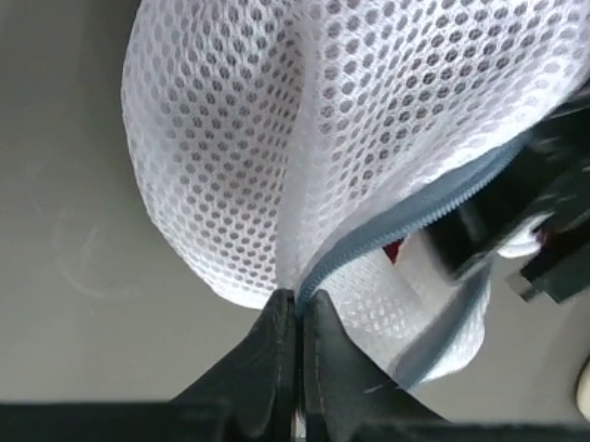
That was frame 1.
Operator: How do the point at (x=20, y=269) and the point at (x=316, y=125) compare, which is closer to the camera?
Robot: The point at (x=316, y=125)
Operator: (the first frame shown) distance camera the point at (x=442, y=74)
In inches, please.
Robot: 5.3 inches
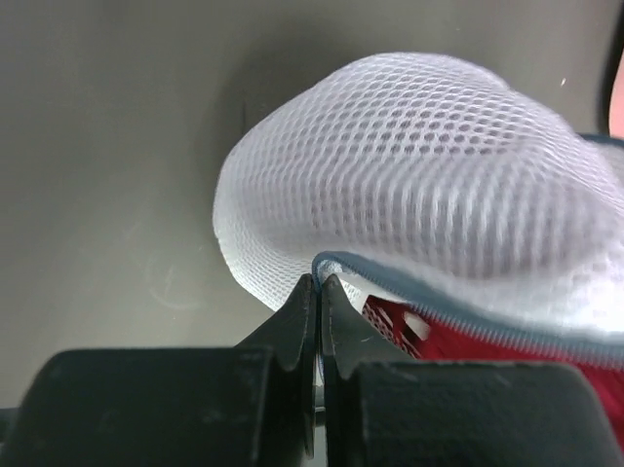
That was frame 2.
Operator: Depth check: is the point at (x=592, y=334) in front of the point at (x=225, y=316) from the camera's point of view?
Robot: Yep
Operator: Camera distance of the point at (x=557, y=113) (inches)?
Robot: 12.9 inches
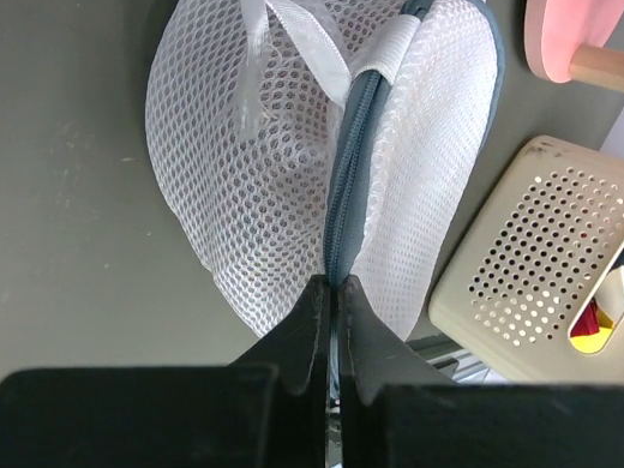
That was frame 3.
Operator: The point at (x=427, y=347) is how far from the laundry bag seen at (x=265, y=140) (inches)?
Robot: 17.7 inches
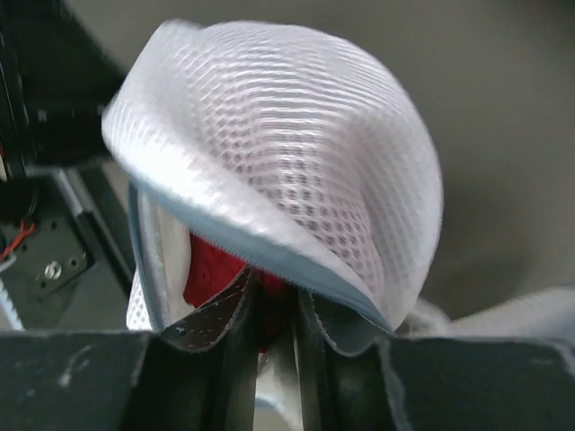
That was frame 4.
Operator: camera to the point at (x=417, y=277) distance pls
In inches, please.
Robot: 5.2 inches
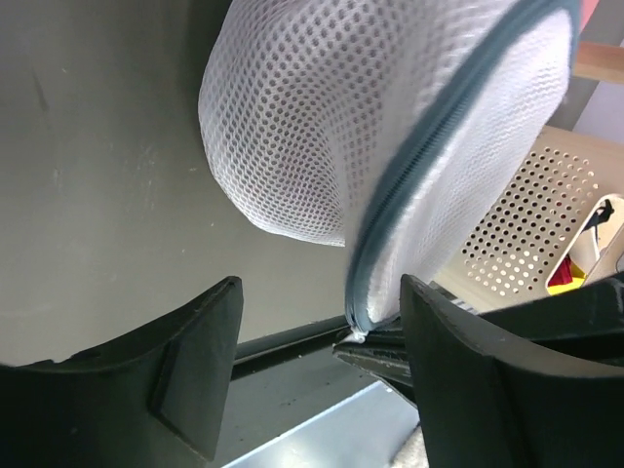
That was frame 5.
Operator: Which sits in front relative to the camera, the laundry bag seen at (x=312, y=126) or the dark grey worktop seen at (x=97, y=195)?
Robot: The laundry bag
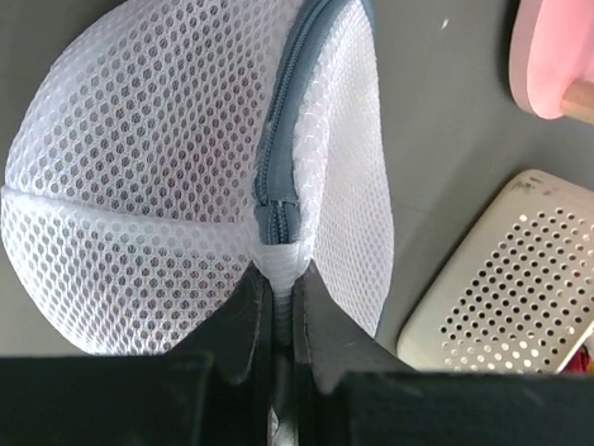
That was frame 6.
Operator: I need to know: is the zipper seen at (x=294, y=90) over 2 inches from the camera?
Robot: Yep
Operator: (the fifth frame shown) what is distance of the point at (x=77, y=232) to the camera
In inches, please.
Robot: 7.1 inches
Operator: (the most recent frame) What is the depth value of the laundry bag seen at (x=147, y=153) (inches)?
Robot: 5.8 inches
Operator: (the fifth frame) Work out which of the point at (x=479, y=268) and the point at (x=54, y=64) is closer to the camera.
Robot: The point at (x=54, y=64)
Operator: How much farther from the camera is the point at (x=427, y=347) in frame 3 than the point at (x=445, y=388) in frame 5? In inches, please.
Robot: 17.8 inches
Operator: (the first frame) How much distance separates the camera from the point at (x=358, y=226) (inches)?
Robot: 5.5 inches
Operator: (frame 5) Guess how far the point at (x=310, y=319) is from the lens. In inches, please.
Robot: 14.5 inches
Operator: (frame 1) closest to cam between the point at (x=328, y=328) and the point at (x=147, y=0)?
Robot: The point at (x=328, y=328)
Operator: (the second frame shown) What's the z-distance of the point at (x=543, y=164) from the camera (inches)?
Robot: 4.0 inches
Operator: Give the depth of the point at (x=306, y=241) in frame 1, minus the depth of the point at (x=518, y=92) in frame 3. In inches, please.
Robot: -10.6 inches
